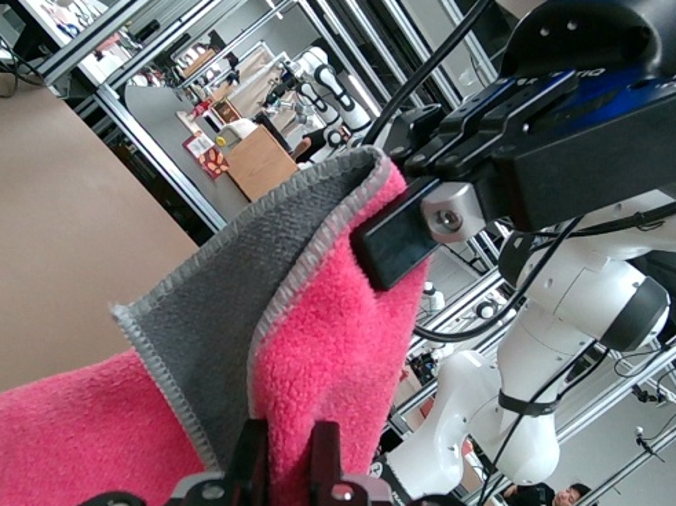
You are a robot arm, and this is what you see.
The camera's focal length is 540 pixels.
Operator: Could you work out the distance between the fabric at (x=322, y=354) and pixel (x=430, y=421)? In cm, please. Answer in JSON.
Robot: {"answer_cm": 87.8}
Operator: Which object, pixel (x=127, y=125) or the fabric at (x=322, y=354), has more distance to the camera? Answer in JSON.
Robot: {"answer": "pixel (x=127, y=125)"}
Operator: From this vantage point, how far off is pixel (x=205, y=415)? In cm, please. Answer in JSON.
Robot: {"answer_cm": 15.9}
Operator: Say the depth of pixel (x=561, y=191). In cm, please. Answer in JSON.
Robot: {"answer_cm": 17.5}
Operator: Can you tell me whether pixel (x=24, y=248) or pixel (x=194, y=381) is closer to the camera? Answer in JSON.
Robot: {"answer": "pixel (x=194, y=381)"}
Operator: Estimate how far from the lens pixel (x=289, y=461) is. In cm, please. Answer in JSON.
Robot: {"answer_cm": 14.1}
